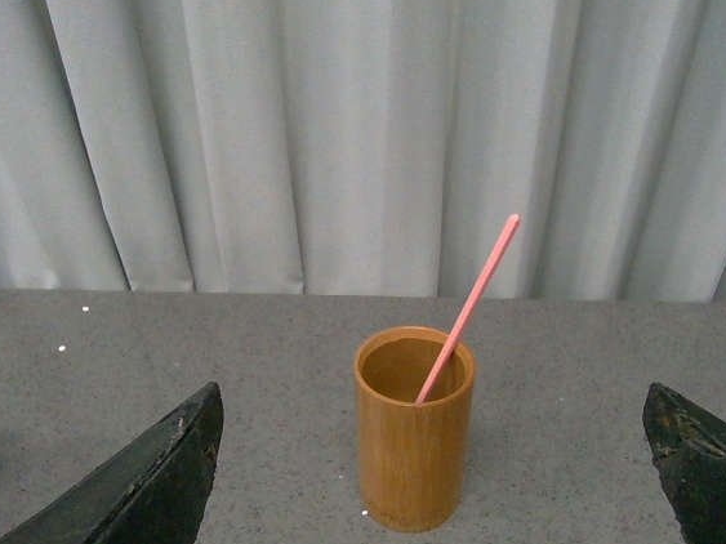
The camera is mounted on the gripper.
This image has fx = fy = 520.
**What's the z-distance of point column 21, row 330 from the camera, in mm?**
597 mm

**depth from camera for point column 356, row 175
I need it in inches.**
22.9 in

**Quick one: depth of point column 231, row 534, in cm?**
37.4 cm

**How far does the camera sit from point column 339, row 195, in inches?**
23.7 in

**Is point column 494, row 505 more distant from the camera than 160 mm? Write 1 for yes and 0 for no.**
1

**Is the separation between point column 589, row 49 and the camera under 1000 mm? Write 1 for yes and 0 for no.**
1

